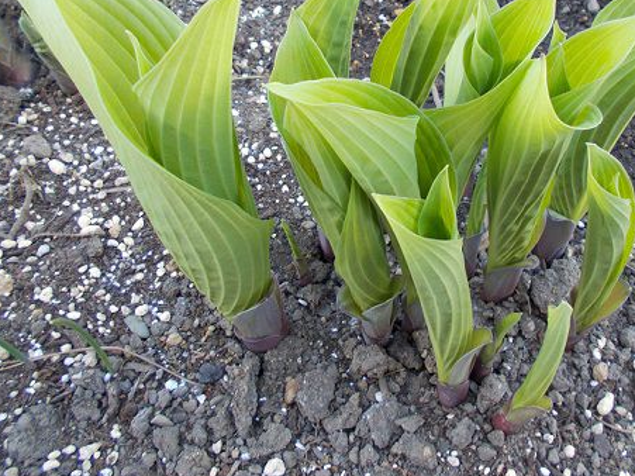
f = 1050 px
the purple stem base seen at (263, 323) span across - 2.2cm.
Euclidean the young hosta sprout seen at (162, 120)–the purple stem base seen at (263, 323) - 13.0cm.
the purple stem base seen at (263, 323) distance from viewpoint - 47.5cm.
